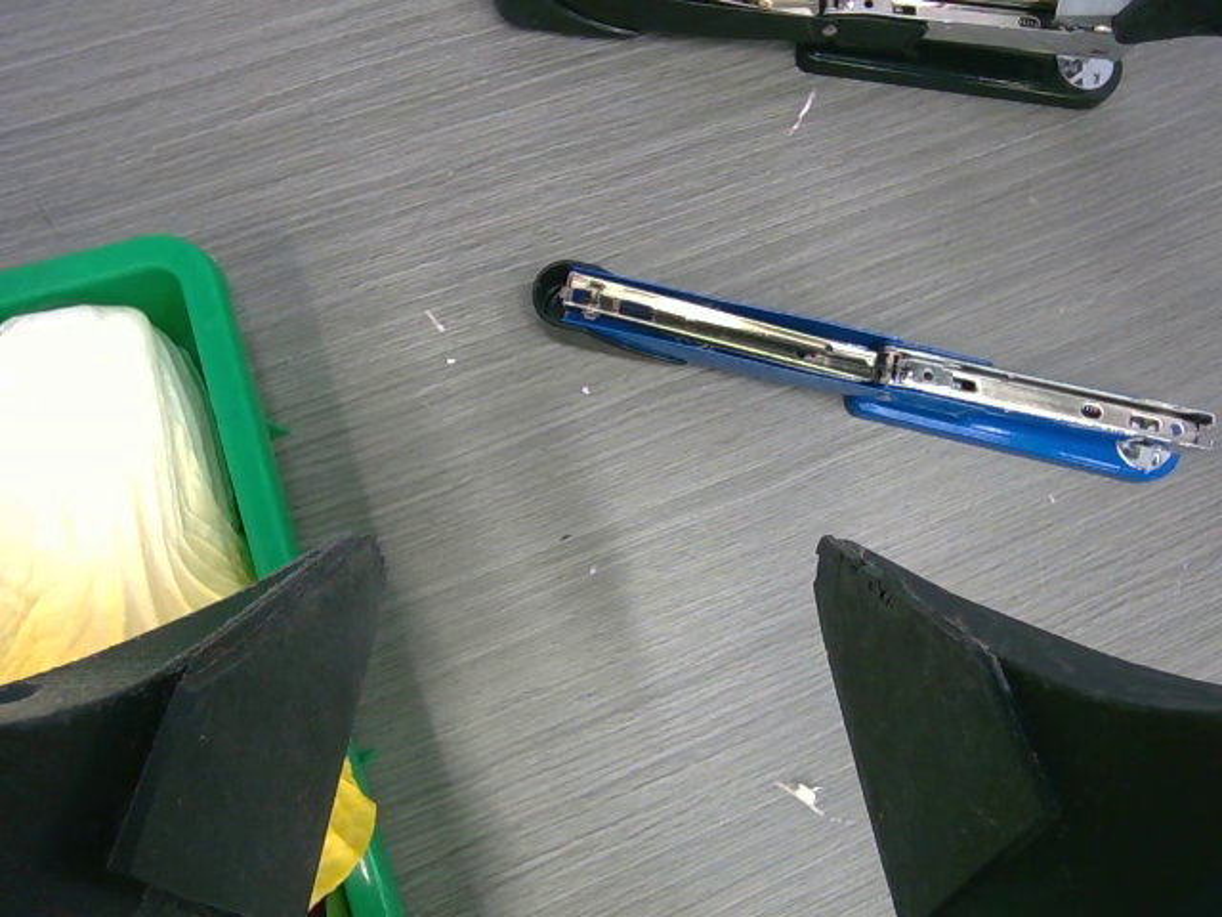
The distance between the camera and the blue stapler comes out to 29.6 centimetres.
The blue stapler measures 3.5 centimetres across.
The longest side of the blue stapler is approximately 27.8 centimetres.
